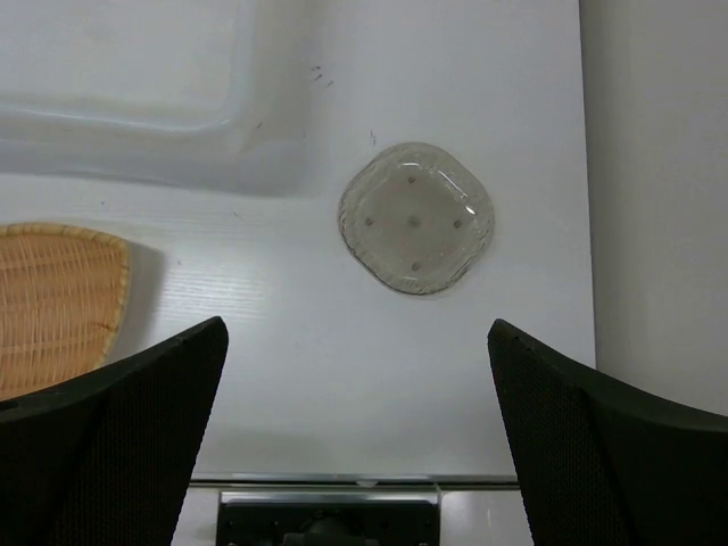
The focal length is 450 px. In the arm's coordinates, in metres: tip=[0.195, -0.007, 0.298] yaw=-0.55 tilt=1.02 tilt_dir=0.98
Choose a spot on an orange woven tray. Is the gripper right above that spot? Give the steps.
Orange woven tray: at (64, 273)
Where the gripper would land: (353, 333)
Offset right in the picture ≈ -0.267 m
Offset up in the picture ≈ 0.053 m
Picture right, in the arm's axes = (cos(yaw), sin(yaw)) = (cos(-0.55), sin(-0.55)) = (0.853, -0.523)
Picture up, in the arm's axes = (-sin(yaw), cos(yaw)) = (0.523, 0.853)
Move = offset right × picture right + offset up × picture up = -0.267 × (0.853, -0.523) + 0.053 × (0.523, 0.853) = (-0.200, 0.185) m
Target = tip + move = (0.195, -0.007) + (-0.200, 0.185) = (-0.005, 0.178) m
Distance to move = √((-0.200)² + 0.185²) = 0.272 m
Lined up (within 0.02 m)? 0.272 ≥ 0.02, so no
